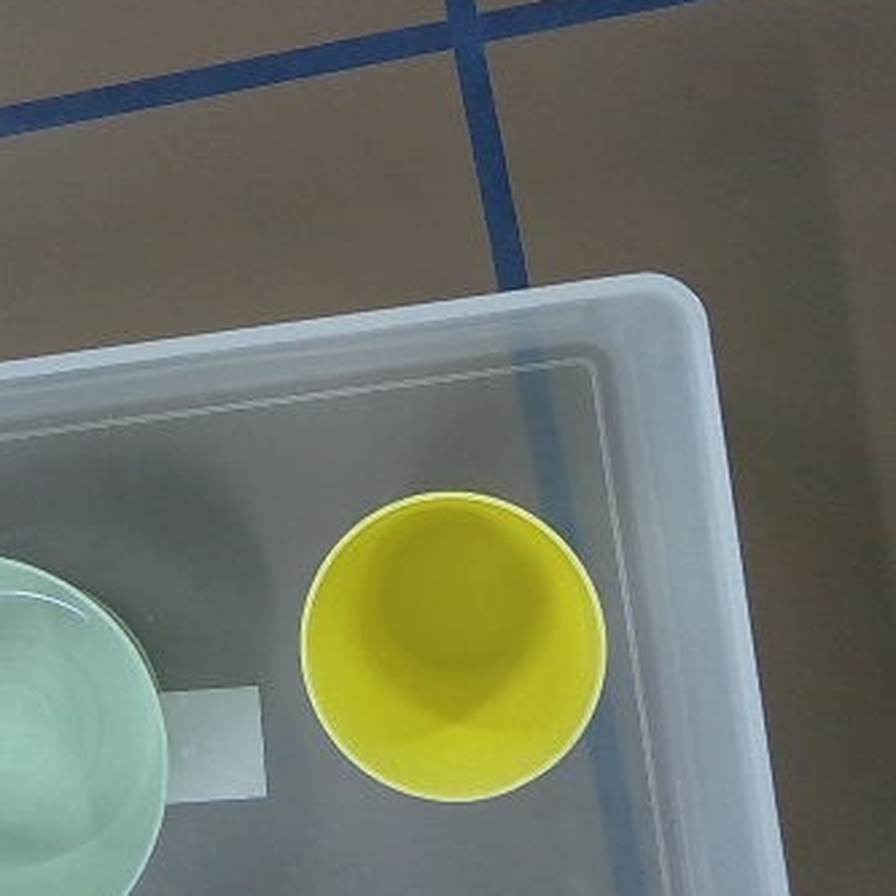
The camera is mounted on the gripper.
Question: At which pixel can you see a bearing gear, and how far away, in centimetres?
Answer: not in the image

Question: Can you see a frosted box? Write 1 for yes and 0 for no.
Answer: 1

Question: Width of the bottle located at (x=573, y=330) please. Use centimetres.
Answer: not in frame

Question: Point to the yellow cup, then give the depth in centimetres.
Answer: (x=456, y=644), 38.7 centimeters

